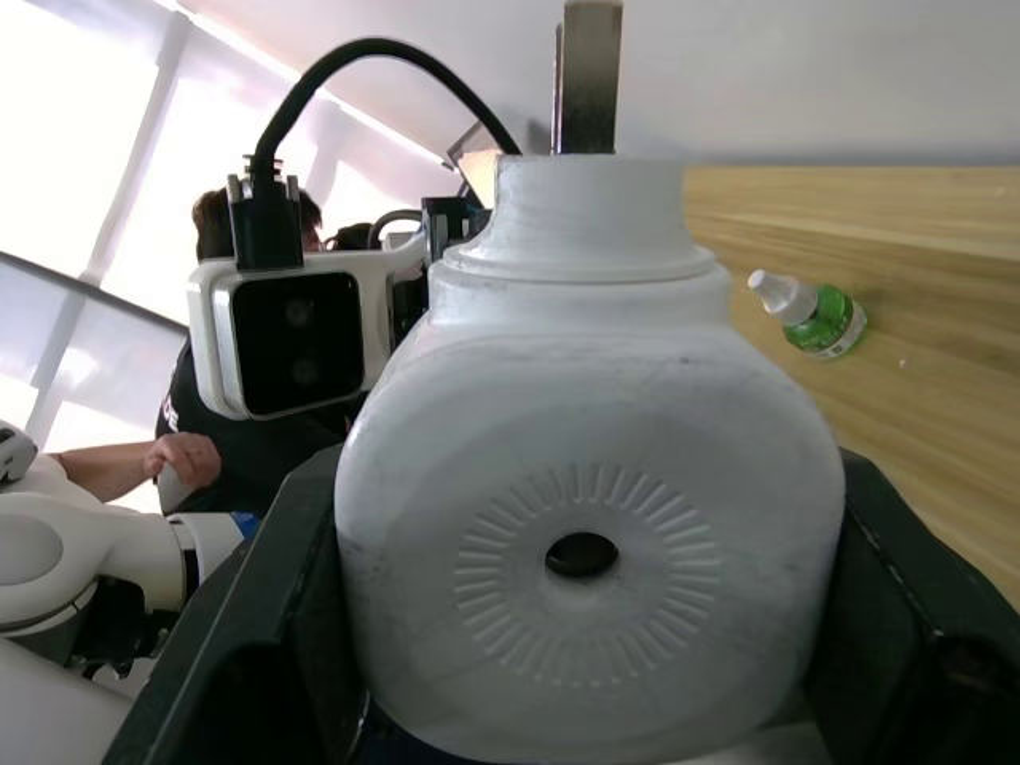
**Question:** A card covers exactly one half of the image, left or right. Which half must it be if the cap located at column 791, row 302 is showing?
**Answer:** left

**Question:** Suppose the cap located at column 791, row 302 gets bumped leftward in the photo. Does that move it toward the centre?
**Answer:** yes

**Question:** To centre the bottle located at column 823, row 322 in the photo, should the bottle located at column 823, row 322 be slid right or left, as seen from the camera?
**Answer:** left

